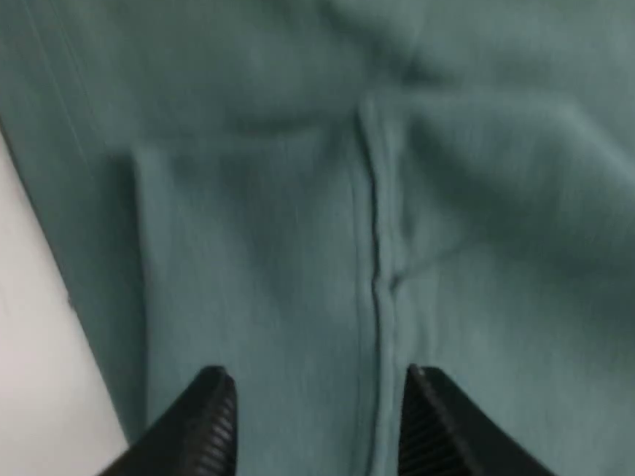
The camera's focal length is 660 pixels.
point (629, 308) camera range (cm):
16.6
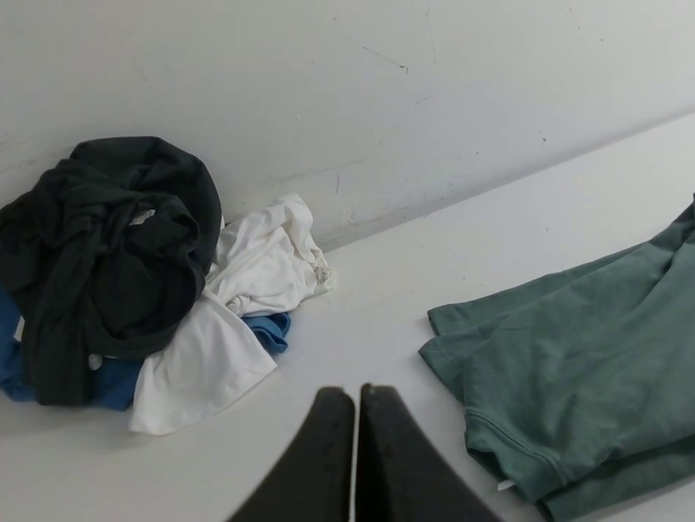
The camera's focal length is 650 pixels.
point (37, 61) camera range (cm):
61.5
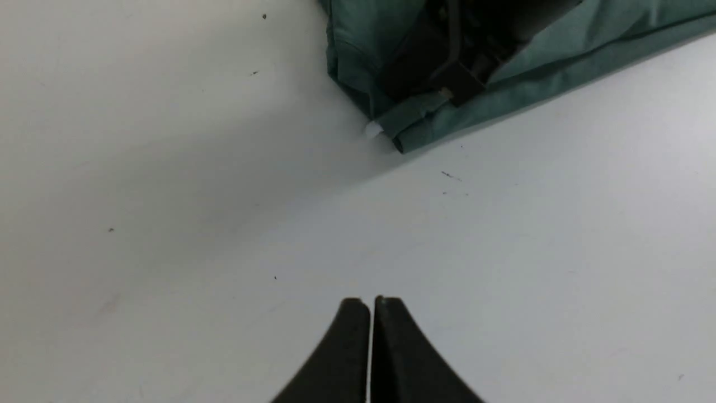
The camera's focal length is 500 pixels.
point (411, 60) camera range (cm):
27.7
